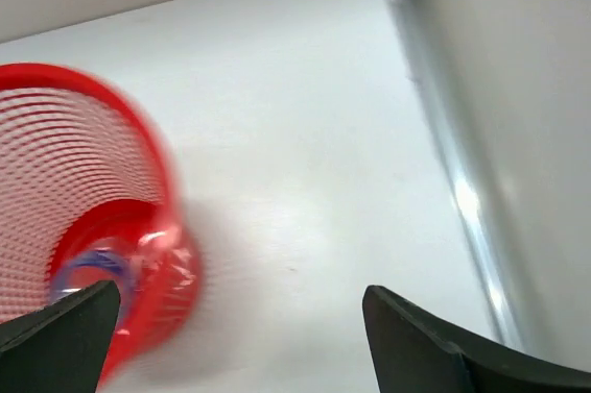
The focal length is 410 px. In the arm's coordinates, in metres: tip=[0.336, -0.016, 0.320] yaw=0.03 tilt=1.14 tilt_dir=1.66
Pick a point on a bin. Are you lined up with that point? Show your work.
Bin: pixel (18, 191)
Spot straight below the gripper: (289, 333)
Error right in the picture ≈ -0.261 m
Error up in the picture ≈ 0.132 m
Picture right, in the arm's axes = (cos(yaw), sin(yaw)) = (cos(0.03), sin(0.03)) = (1.000, 0.030)
Picture up, in the arm's axes = (-sin(yaw), cos(yaw)) = (-0.030, 1.000)
Move = error right × picture right + error up × picture up = -0.261 × (1.000, 0.030) + 0.132 × (-0.030, 1.000) = (-0.265, 0.124) m
New position = tip + move = (0.336, -0.016) + (-0.265, 0.124) = (0.071, 0.108) m
Distance to move = √((-0.265)² + 0.124²) = 0.293 m
Lined up (within 0.02 m)? 0.293 ≥ 0.02, so no
